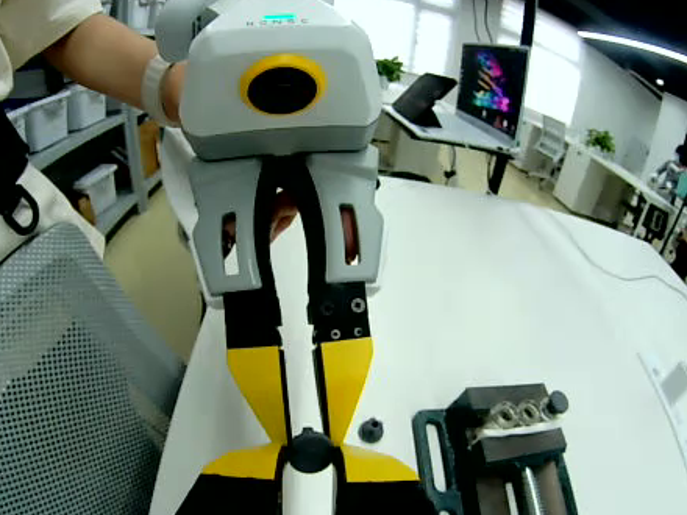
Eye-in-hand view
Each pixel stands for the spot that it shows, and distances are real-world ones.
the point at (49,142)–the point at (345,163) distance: 163.1 cm
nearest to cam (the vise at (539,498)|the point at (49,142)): The vise at (539,498)
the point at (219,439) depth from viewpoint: 19.5 cm
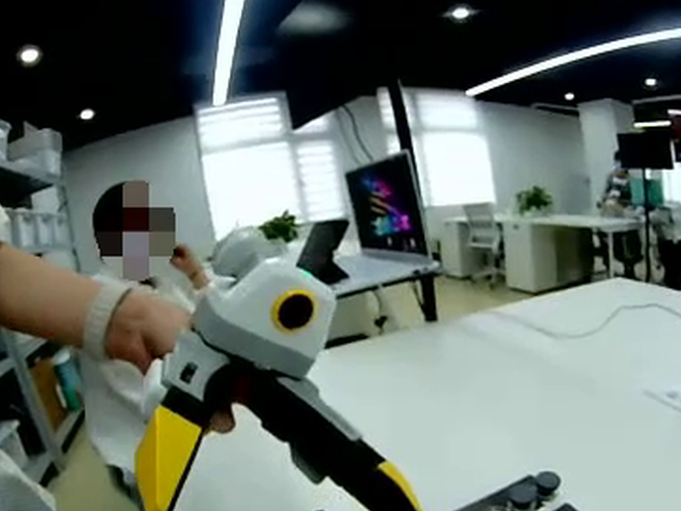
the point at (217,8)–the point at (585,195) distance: 578.3 cm
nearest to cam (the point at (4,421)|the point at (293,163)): The point at (4,421)
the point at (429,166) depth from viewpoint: 506.5 cm
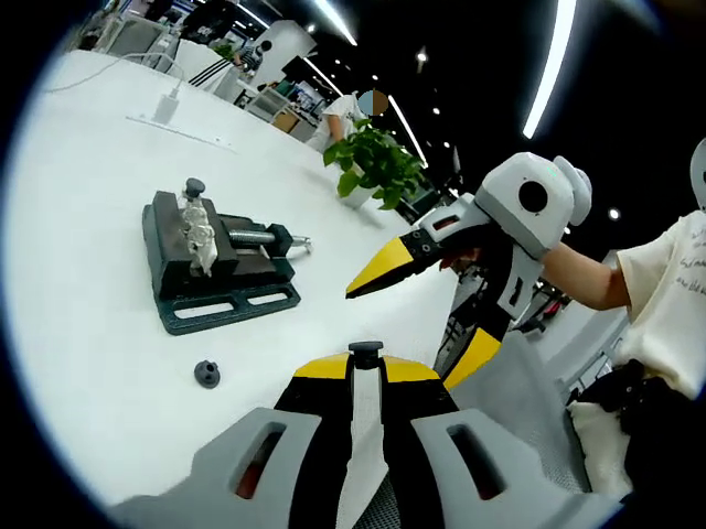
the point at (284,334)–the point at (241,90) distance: 382.5 cm
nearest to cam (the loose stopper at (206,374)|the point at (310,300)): The loose stopper at (206,374)
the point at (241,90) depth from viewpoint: 246.9 cm
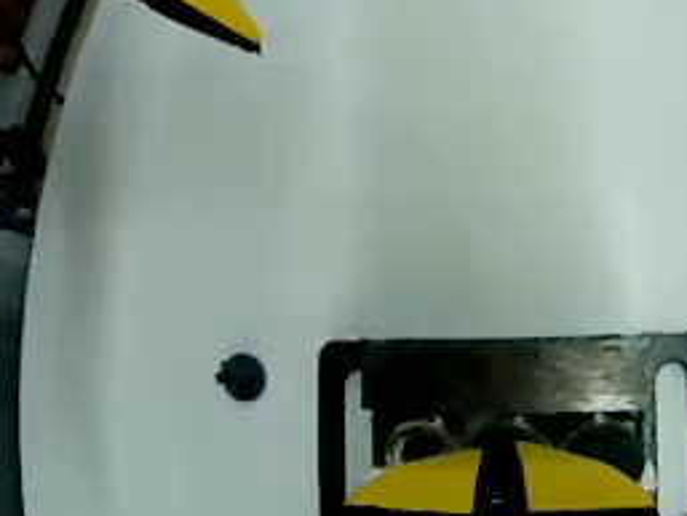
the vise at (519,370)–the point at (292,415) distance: 9.8 cm
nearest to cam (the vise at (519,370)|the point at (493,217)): The vise at (519,370)
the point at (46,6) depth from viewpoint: 136.1 cm
